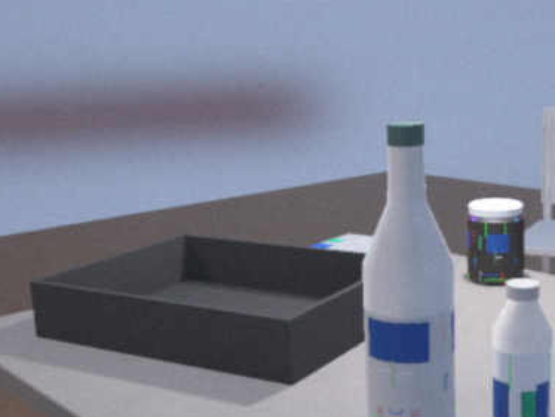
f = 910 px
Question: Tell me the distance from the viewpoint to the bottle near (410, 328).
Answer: around 719 millimetres

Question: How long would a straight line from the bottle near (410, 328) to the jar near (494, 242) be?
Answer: around 622 millimetres

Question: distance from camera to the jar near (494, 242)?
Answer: around 1303 millimetres

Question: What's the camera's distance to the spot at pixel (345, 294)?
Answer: around 1069 millimetres

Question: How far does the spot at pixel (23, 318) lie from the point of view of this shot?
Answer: around 1303 millimetres

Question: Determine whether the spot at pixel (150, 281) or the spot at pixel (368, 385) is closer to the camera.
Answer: the spot at pixel (368, 385)

